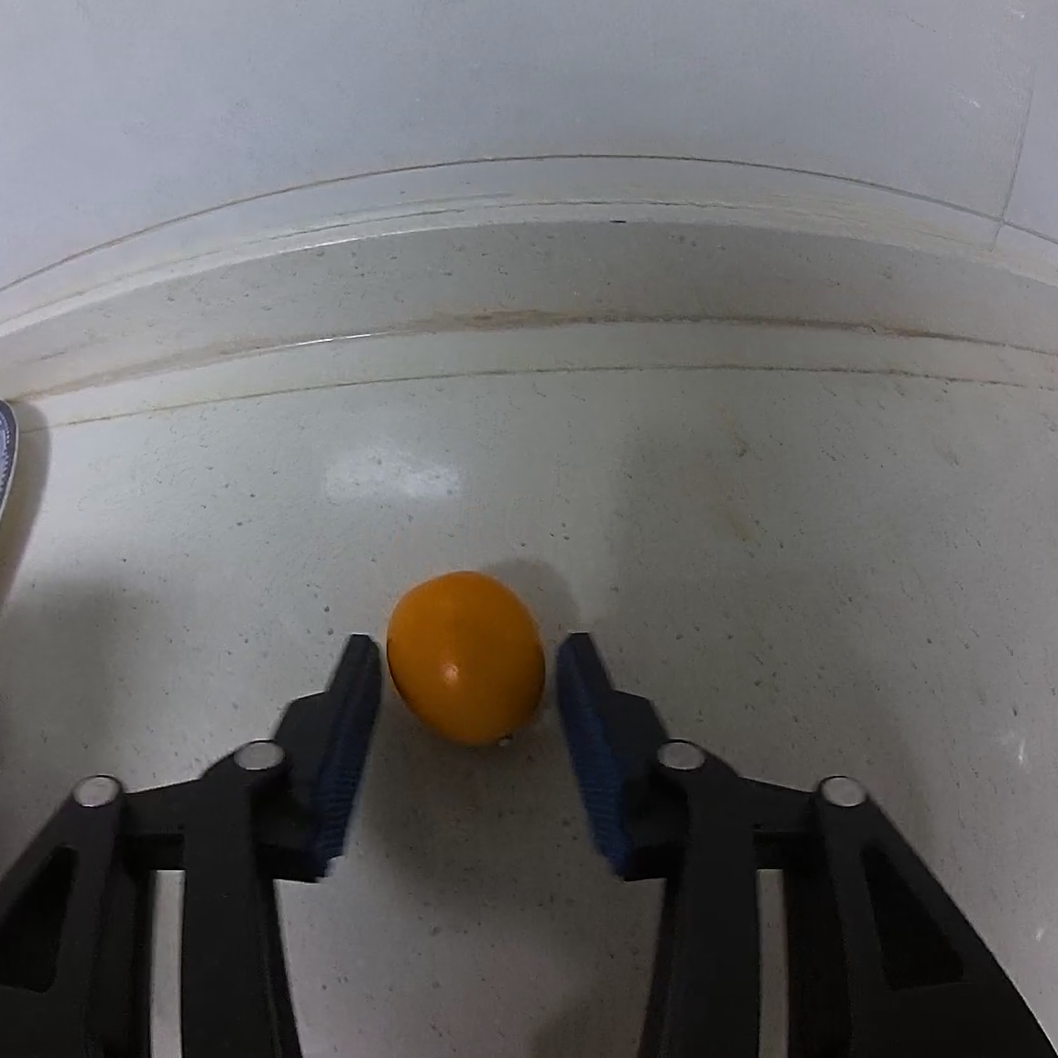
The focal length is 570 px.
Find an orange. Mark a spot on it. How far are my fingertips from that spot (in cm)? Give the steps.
Where the fingertips would meet: pixel (473, 650), depth ≈ 12.9 cm
Orange: pixel (467, 662), depth ≈ 10.4 cm
Ahead = object depth - fingertip depth = 10.4 - 12.9 = -2.5 cm
Right of the fingertips ≈ -0.1 cm
Down from the fingertips ≈ -0.5 cm
Distance = √(ahead² + right² + down²) = √((-2.5)² + (-0.1)² + (-0.5)²) = 2.6 cm
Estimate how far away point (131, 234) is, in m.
0.191
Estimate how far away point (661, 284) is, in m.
0.193
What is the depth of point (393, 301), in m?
0.205
